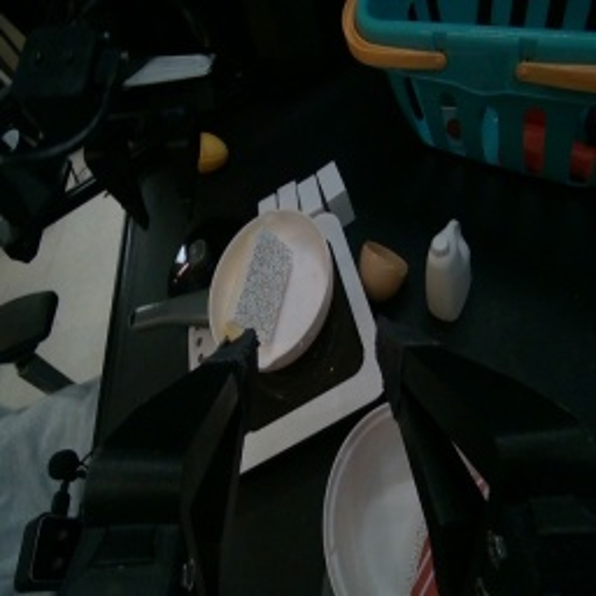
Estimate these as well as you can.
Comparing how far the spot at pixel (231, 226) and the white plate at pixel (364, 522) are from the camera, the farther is the spot at pixel (231, 226).
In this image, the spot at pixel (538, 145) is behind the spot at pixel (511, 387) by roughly 193 mm.
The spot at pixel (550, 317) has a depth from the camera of 272 mm.
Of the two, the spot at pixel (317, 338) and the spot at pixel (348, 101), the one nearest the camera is the spot at pixel (317, 338).
